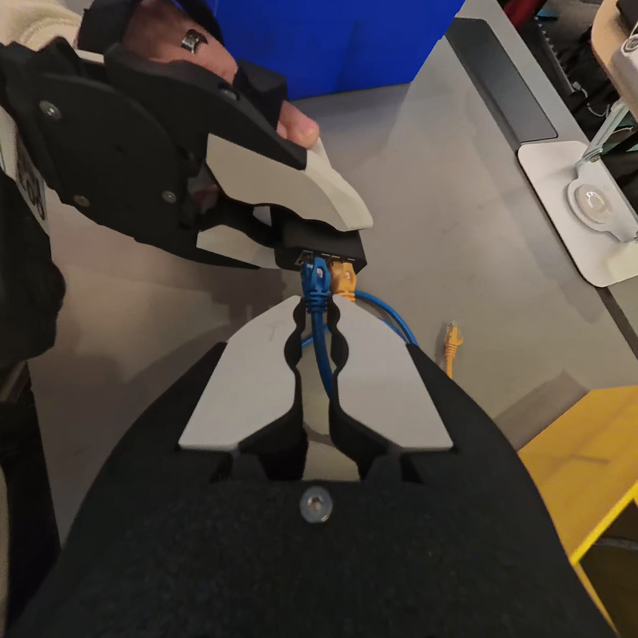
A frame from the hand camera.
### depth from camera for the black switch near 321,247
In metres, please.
0.140 m

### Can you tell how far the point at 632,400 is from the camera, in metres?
0.238 m

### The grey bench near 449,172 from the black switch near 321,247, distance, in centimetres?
30.2 cm

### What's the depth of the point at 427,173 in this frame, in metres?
0.333 m

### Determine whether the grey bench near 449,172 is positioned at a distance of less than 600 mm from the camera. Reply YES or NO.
YES

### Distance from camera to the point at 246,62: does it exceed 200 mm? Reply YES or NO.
NO

